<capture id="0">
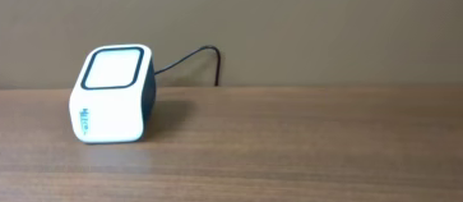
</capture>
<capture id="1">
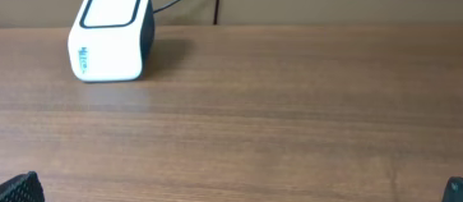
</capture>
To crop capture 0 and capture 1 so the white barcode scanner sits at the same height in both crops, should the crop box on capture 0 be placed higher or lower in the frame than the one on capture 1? lower
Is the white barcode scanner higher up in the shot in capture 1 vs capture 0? yes
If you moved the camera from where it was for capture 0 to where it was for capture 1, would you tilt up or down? down
